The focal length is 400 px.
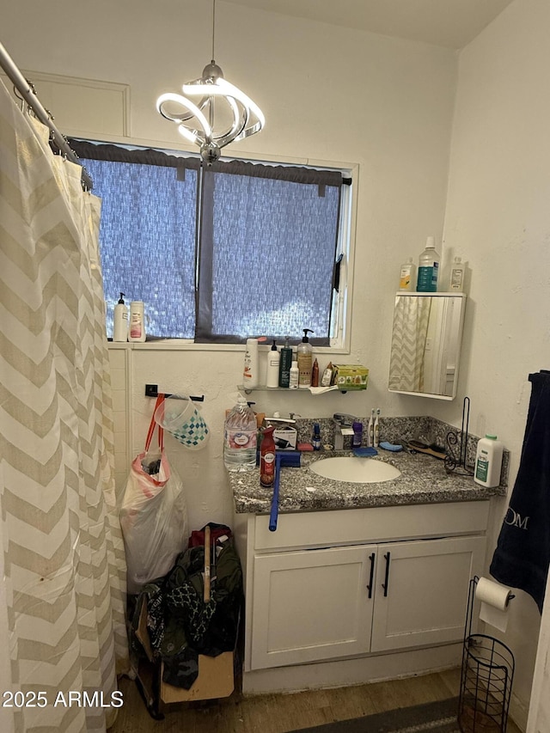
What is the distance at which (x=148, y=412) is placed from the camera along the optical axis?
6.06 feet

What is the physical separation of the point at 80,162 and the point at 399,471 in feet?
5.84

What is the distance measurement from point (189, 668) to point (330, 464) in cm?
96

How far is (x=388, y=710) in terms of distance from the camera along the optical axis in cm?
154

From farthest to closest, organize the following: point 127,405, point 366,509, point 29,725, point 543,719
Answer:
point 127,405
point 366,509
point 29,725
point 543,719

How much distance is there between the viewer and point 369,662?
1652mm

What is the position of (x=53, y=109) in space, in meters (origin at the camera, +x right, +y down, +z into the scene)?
(-0.90, -1.05, 1.63)

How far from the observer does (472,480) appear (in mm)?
1666

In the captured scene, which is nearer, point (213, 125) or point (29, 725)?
point (29, 725)

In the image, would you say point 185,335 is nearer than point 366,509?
No

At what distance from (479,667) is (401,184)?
2.19 meters

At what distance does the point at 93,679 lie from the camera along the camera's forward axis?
3.82 ft

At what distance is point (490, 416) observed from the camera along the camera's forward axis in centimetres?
172

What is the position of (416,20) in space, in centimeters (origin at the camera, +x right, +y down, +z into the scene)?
(62, -151, 175)

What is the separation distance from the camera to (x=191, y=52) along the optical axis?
1.71 meters

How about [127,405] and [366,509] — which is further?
[127,405]

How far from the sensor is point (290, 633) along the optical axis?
5.04 ft

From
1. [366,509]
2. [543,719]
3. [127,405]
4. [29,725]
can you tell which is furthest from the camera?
[127,405]

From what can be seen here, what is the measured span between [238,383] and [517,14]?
190cm

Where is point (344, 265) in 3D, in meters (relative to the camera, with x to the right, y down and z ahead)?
(0.35, -0.51, 2.02)

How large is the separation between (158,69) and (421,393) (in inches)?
73.0

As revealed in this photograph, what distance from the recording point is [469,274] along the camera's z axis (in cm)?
185

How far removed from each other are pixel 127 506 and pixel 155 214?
128 centimetres
